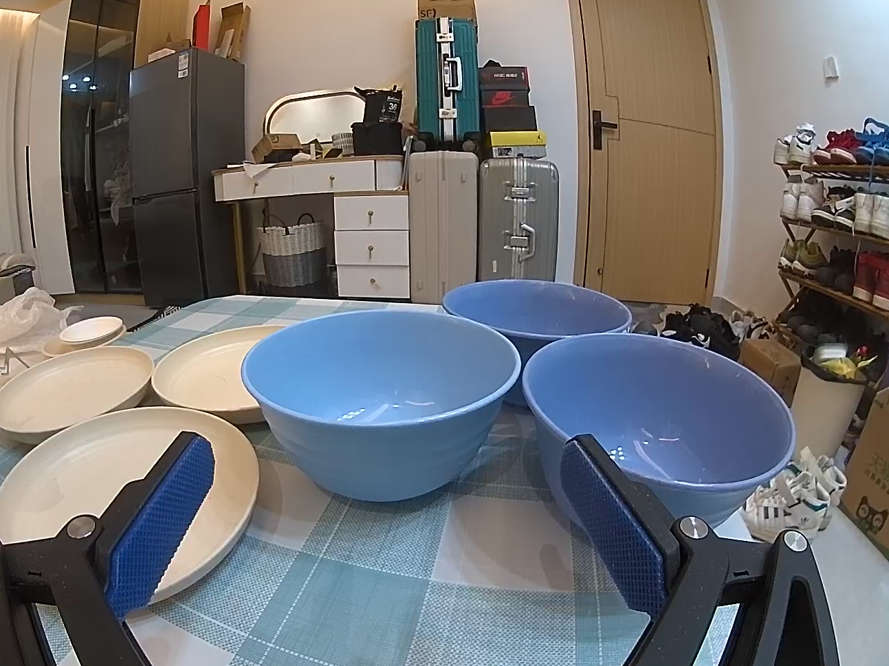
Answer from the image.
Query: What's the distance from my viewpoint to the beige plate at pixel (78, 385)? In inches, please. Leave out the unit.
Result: 14.6
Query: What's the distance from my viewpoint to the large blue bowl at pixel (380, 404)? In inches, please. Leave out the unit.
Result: 12.2
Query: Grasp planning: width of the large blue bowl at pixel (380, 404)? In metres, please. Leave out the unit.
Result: 0.116
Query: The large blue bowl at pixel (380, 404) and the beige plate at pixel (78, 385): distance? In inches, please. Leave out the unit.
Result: 13.5
